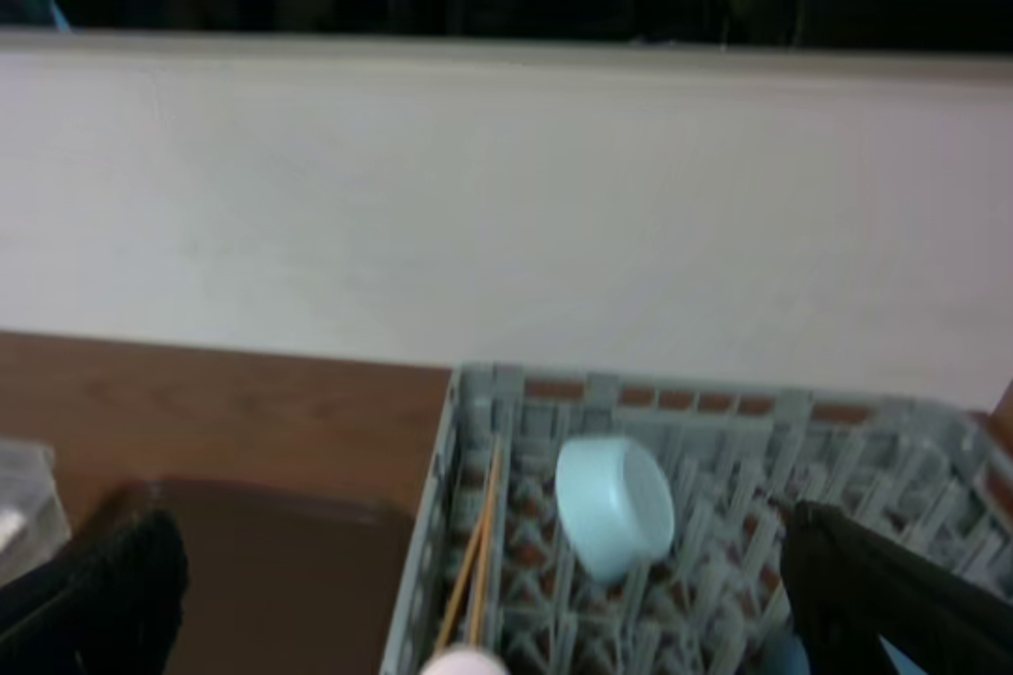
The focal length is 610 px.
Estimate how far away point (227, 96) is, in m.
0.646
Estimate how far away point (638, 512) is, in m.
0.456
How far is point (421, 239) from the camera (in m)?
0.699
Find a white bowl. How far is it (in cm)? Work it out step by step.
Location: (610, 480)
Edge pixels: (599, 436), (629, 568)
Size in pixels = √((629 − 599)² + (568 − 436)²) = 135 px
True size ≈ 10.0 cm
Depth = focal length × true size / size in pixels = 610 × 10.0 / 135 = 45.2 cm
